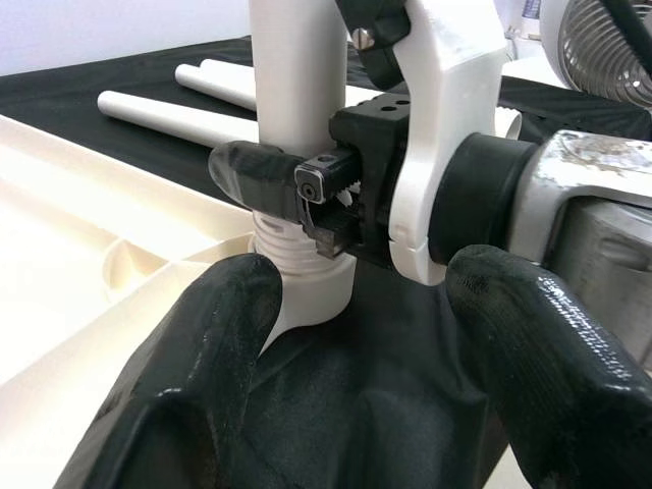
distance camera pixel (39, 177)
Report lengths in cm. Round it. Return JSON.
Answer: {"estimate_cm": 29}
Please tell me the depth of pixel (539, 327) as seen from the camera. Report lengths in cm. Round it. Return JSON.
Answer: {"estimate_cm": 7}
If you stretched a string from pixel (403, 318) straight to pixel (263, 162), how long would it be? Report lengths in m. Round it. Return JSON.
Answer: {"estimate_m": 0.11}
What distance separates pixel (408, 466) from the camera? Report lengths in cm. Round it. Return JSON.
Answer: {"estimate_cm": 15}
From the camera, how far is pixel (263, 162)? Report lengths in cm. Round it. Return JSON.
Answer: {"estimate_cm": 15}
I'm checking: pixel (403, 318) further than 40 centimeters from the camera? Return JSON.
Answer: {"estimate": false}
